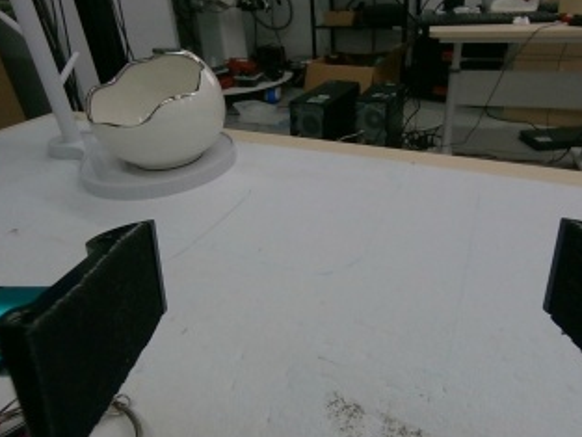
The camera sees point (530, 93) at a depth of 1.59 meters.
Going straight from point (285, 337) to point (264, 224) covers 0.13 meters.
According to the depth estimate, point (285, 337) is 0.24 meters from the camera.
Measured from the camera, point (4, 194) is 0.43 meters away.
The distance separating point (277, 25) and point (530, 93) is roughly 2.08 meters.
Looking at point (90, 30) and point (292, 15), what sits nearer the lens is point (90, 30).
